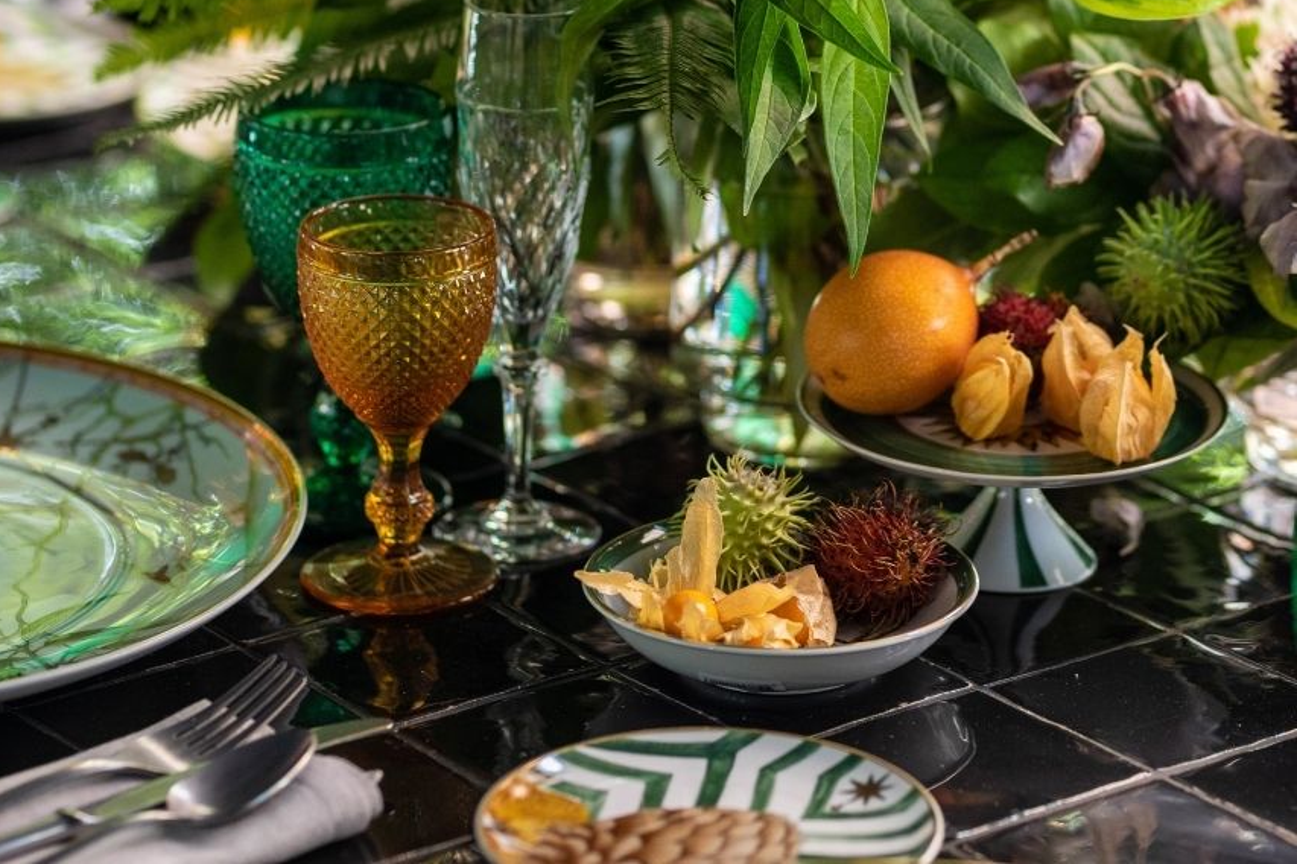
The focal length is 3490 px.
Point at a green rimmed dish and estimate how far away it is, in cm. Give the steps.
Location: (773, 662)
Edge pixels: (590, 607), (931, 644)
Apparent size = √((931 − 590)² + (644 − 607)²) = 343 px
True size ≈ 11.2 cm
Distance from the camera = focal length × true size ÷ apparent size = 3490 × 11.2 ÷ 343 = 114.0 cm
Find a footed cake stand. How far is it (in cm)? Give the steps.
Location: (1016, 478)
Edge pixels: (812, 420), (1205, 444)
Apparent size = √((1205 − 812)² + (444 − 420)²) = 394 px
True size ≈ 14.2 cm
Distance from the camera = focal length × true size ÷ apparent size = 3490 × 14.2 ÷ 394 = 125.8 cm
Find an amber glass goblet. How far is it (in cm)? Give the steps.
Location: (397, 379)
Edge pixels: (397, 193), (397, 613)
Apparent size = 613 − 193 = 420 px
True size ≈ 14.8 cm
Distance from the camera = focal length × true size ÷ apparent size = 3490 × 14.8 ÷ 420 = 123.0 cm
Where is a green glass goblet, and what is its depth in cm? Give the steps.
Location: (310, 180)
Edge pixels: (317, 524), (344, 82)
Apparent size = √((344 − 317)² + (524 − 82)²) = 443 px
True size ≈ 17.0 cm
Distance from the camera = focal length × true size ÷ apparent size = 3490 × 17.0 ÷ 443 = 133.9 cm
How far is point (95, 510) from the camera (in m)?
1.288
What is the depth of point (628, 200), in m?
1.500
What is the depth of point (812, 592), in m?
1.166
